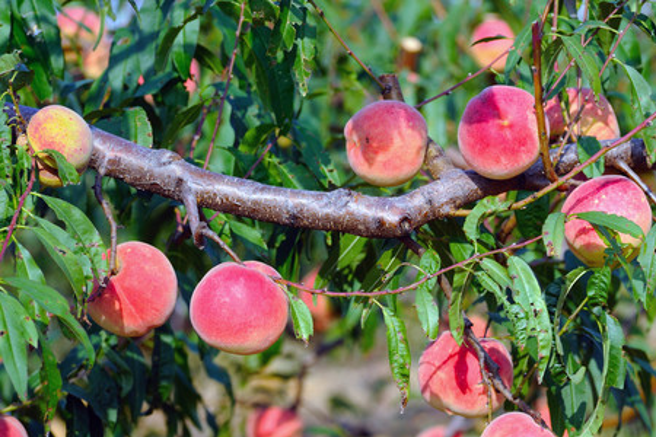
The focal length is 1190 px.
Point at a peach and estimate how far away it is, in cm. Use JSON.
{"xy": [239, 308], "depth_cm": 91.0}
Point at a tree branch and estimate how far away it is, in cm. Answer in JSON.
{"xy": [378, 209], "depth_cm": 95.7}
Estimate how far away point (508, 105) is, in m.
0.973
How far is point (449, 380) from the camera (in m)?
0.997
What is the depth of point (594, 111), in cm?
108.0
